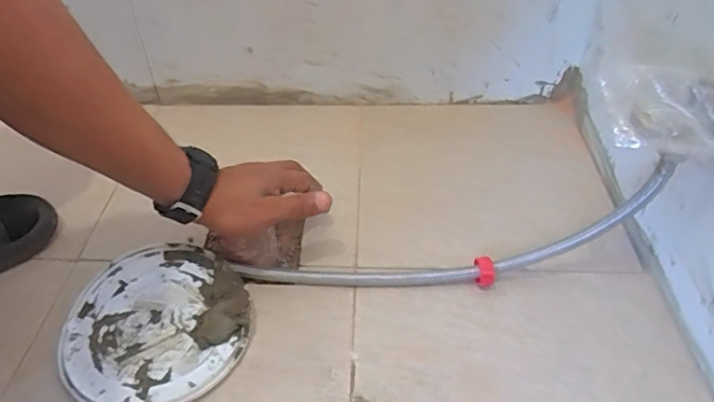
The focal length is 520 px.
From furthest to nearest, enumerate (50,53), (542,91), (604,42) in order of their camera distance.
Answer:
(542,91)
(604,42)
(50,53)

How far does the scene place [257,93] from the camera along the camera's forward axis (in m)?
0.759

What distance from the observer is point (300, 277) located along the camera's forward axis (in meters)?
0.521

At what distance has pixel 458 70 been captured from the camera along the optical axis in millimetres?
727

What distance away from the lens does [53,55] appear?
0.351 metres

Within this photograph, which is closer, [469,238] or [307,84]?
[469,238]

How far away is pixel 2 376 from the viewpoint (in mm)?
453

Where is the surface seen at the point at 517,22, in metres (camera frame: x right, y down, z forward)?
(0.203, -0.227, 0.686)

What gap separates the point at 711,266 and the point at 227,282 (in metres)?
0.415

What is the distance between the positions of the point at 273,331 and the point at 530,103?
0.489 metres

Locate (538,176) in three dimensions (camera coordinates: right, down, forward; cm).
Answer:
(21.7, -2.9, 64.9)

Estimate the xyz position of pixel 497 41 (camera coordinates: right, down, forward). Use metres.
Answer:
(0.183, -0.208, 0.701)

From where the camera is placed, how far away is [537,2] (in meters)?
0.667

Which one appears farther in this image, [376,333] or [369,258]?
[369,258]

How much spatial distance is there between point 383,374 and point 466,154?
335 millimetres

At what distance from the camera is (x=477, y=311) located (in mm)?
496

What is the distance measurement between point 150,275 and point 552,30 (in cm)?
57.0

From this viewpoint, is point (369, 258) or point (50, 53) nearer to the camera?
point (50, 53)

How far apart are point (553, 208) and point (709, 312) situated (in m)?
0.189

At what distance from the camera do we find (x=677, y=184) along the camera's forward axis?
47.9 centimetres

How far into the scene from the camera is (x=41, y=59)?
0.346 m

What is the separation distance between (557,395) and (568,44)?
46.2 centimetres

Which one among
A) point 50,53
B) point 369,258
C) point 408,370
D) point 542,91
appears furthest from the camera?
point 542,91
